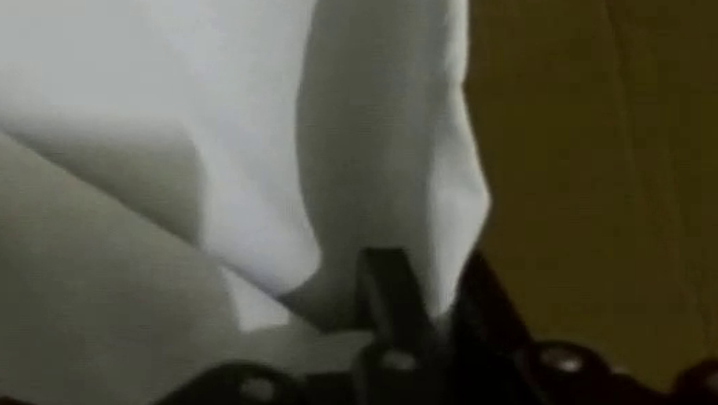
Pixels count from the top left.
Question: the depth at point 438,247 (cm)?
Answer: 15.8 centimetres

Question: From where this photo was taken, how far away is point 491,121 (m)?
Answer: 0.416 metres

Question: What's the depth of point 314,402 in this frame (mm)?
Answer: 127 millimetres

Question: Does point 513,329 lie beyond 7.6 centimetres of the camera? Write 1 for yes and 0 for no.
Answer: 1

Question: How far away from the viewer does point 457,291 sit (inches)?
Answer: 6.2 inches

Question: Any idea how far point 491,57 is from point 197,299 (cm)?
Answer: 26.8 centimetres

